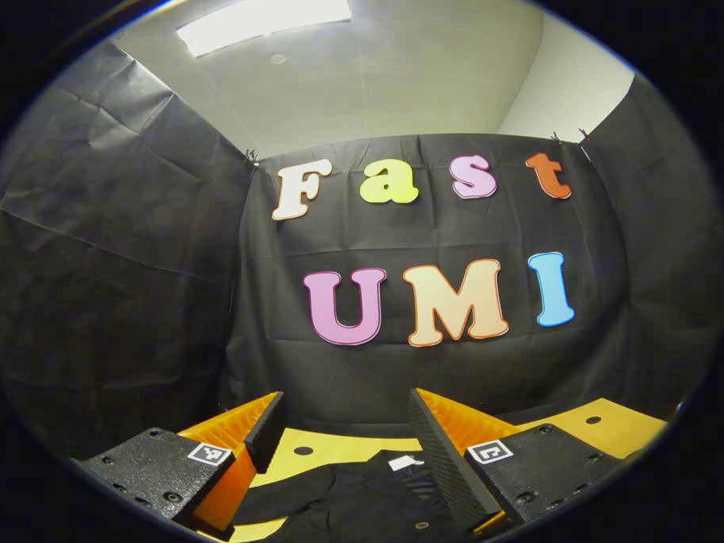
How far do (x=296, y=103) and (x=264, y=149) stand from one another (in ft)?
2.696

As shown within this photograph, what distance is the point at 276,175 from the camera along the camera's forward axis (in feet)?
3.590

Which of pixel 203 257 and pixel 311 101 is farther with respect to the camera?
pixel 311 101

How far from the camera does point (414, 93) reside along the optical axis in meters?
1.580

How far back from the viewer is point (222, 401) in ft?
2.394

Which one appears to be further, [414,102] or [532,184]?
[414,102]

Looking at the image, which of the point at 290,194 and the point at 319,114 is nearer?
the point at 290,194

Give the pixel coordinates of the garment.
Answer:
(358, 498)

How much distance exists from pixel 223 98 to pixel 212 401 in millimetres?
2547

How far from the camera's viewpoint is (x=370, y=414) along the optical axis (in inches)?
29.18

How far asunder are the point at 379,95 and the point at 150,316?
7.479 ft

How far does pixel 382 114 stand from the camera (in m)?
1.876

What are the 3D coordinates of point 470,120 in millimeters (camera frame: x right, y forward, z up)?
(1053, 1824, 1618)

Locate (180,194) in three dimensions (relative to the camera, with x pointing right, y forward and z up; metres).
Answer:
(-0.601, 0.641, 0.293)

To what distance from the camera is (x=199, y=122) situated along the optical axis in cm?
66.9

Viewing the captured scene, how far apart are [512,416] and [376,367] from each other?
1.759 ft

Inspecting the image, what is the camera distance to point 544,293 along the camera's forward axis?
67.1 cm

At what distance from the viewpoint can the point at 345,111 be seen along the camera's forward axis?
1.844 m
